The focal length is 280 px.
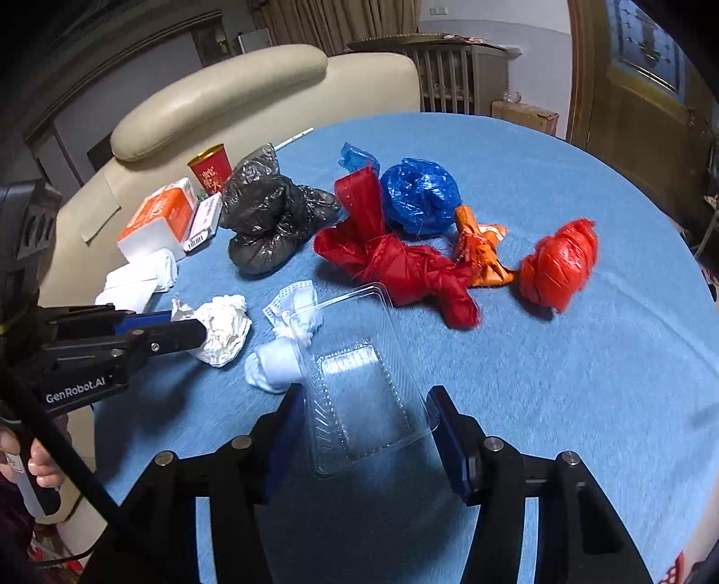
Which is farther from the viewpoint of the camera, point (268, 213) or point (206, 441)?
point (268, 213)

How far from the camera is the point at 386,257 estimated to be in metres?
0.169

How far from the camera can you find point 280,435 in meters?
0.081

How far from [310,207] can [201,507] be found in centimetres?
25.1

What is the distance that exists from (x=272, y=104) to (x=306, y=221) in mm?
458

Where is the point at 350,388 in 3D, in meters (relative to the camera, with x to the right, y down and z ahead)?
(-0.007, 0.042, 0.158)

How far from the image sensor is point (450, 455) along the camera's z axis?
7.9 centimetres

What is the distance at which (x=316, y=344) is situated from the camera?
0.176 m

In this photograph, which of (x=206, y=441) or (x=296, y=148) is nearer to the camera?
(x=206, y=441)

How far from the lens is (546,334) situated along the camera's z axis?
157 mm

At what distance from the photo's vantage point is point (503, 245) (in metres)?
0.210

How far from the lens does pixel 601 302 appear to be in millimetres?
159

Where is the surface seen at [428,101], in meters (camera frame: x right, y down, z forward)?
(0.473, -1.556, 1.512)

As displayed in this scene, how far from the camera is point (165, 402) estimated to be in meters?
0.175

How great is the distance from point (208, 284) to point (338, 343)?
6.51 inches

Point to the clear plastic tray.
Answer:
(359, 377)

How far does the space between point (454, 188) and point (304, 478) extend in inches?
9.03

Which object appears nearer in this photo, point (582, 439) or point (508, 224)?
point (582, 439)
